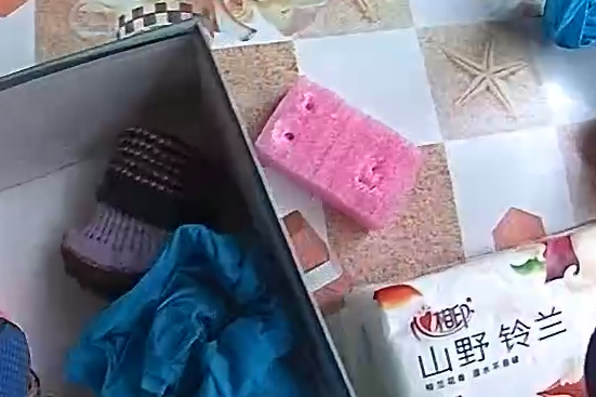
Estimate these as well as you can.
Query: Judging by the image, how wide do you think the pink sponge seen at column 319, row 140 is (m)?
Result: 0.043 metres
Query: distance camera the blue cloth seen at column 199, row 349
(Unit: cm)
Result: 21.2 centimetres
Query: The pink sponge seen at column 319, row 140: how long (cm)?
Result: 7.1 centimetres
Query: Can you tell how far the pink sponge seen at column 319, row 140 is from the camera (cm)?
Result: 29.8 centimetres
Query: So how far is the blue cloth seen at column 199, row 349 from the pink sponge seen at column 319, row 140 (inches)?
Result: 4.6 inches
